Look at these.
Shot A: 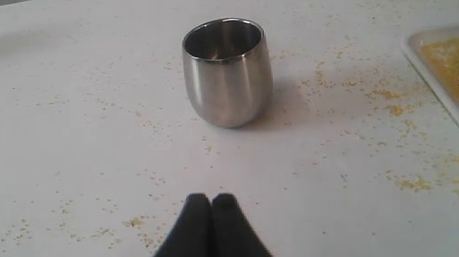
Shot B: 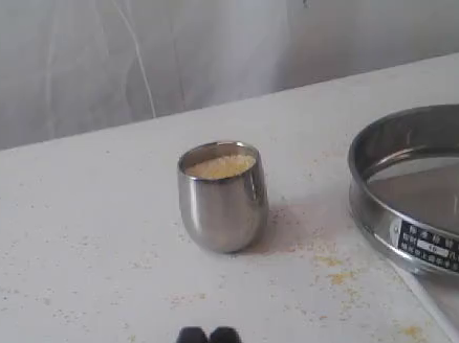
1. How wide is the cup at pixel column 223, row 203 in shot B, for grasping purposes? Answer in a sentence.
It's about 2.7 inches across.
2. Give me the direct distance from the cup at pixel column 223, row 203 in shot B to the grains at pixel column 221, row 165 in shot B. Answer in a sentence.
My estimate is 1.8 inches.
